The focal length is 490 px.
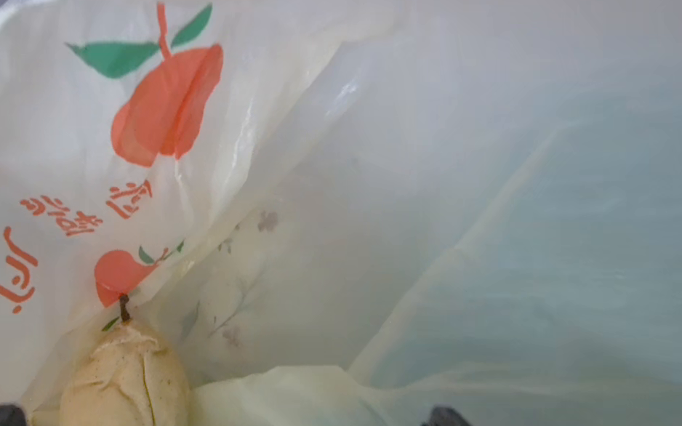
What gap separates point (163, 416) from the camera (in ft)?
0.826

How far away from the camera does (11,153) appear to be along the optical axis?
158 millimetres

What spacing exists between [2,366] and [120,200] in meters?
0.089

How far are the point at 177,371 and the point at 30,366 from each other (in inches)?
3.15

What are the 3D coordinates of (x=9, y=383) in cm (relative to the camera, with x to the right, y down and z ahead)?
(-15.1, 7.4, 20.3)

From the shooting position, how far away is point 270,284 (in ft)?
1.065

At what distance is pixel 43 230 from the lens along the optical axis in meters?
0.188

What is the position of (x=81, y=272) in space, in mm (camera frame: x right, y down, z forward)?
(-125, 28, 217)

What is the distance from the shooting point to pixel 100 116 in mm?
164

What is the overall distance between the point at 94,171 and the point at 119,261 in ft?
0.194

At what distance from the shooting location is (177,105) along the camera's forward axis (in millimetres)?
179

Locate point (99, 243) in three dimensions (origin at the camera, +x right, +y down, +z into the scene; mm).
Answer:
(-113, 14, 211)

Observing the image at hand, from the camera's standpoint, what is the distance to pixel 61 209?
18.7 cm

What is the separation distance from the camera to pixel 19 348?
0.204m

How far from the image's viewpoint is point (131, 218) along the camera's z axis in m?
0.209

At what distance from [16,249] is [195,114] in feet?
0.309
